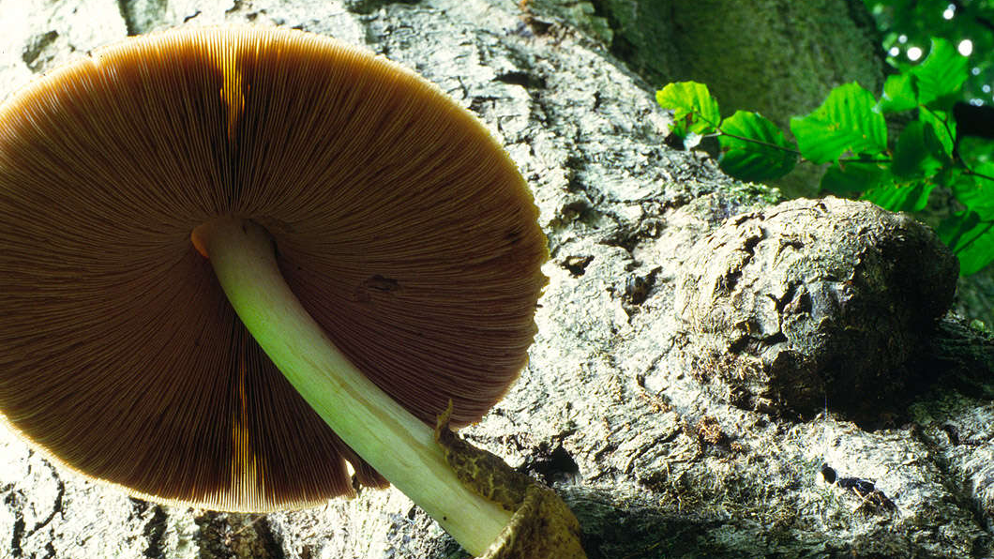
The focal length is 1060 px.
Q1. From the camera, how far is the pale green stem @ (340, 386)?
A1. about 21.7 cm

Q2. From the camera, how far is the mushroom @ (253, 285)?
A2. about 23.4 cm

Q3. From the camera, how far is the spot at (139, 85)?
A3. about 18.8 cm

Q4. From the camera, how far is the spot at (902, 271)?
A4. about 20.4 cm

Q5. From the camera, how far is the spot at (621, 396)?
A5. about 22.5 cm

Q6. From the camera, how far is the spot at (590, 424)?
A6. about 22.3 cm

